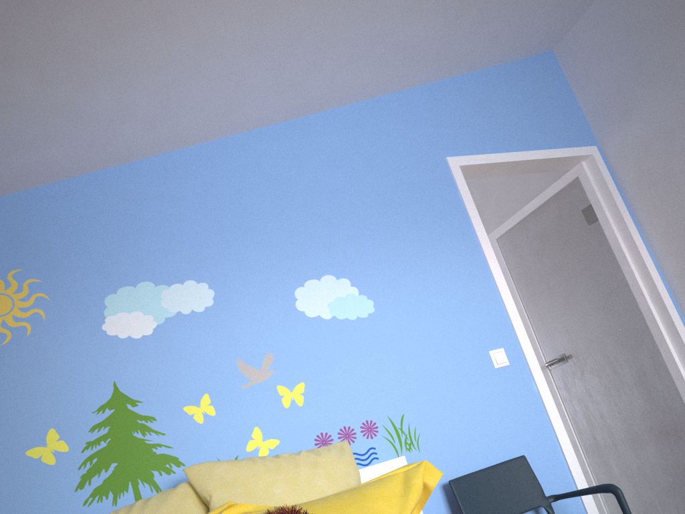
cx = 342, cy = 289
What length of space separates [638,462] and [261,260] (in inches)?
96.6

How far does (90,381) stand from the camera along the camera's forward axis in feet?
6.74

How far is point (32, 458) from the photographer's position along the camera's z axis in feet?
6.26

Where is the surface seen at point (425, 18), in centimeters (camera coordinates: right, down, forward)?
(36, -118, 258)

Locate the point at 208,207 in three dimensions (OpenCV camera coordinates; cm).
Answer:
(-56, -34, 246)

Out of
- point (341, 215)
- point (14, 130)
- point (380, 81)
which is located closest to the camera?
point (14, 130)

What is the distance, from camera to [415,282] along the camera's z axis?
265cm

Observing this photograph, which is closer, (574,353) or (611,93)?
(611,93)

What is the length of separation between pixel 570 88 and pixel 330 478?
2.84 metres

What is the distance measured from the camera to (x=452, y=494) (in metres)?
2.33

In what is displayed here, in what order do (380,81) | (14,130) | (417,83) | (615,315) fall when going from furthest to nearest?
(615,315) → (417,83) → (380,81) → (14,130)

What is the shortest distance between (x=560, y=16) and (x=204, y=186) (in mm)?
2205

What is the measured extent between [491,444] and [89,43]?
2.07m

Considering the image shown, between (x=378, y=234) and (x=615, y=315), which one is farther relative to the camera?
(x=615, y=315)

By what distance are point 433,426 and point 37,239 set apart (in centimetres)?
169

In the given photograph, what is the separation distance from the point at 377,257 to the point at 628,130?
1.69 metres

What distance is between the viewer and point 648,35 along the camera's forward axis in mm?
3048

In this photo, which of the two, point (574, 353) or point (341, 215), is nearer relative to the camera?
point (341, 215)

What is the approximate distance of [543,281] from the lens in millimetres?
3799

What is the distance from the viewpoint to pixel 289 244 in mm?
2516

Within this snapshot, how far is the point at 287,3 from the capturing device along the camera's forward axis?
6.71ft

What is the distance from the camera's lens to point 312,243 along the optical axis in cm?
255

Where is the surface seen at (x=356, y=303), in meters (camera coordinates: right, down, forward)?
(0.06, 0.06, 2.51)
